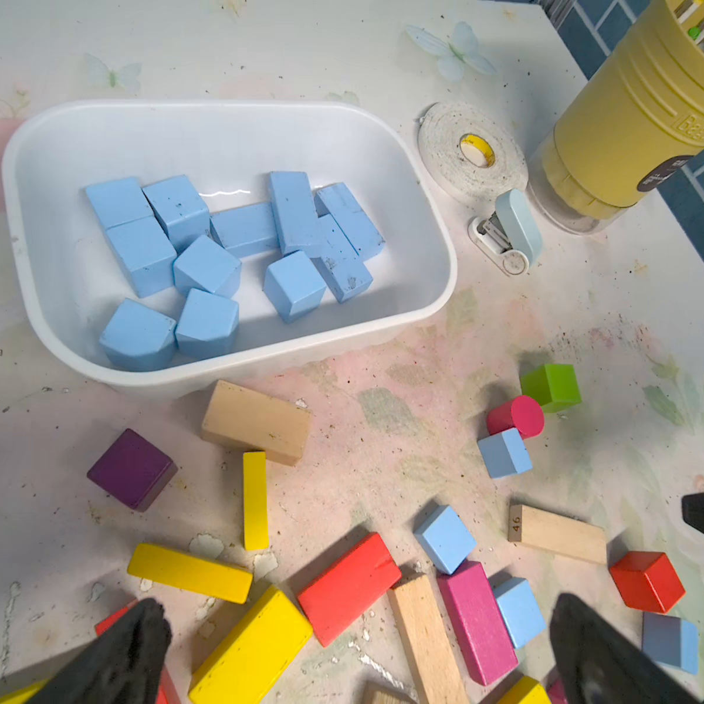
Is the 0.05 m finger gap wide enough to fit the purple cube at (132, 473)? Answer yes or no.

Yes.

quick one: in the image, would the purple cube at (132, 473) go down or up to get to the blue block at (136, 338)?

Up.

Is the sky-blue block at (179, 206) less than 0.06 m wide? Answer yes or no.

Yes.

Holding the camera still, in which sideways direction must the sky-blue block at (179, 206) be moved to be centred in the image?

Right.

Please state how far the purple cube at (132, 473) has to travel left/right, up/down and forward/back, in directions relative to the camera, to get to the sky-blue block at (179, 206).

0.001 m to the right, then 0.149 m up, then 0.051 m forward.

which way would the blue block at (136, 338) have to go, left or right, to be in the middle of the frame horizontally?

Right.

